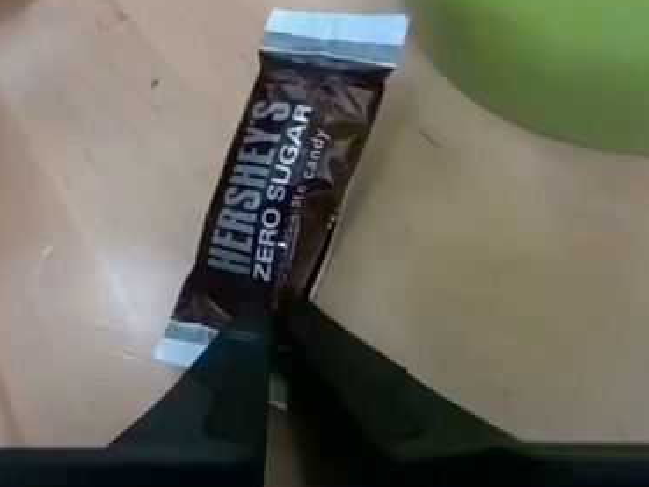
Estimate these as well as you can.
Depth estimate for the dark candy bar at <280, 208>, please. 10 cm.
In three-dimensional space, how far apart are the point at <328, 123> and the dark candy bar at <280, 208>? 2 cm.
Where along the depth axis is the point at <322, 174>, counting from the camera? 10 cm.
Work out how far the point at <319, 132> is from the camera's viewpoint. 11 cm.
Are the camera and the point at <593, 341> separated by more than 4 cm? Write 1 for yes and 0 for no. 1
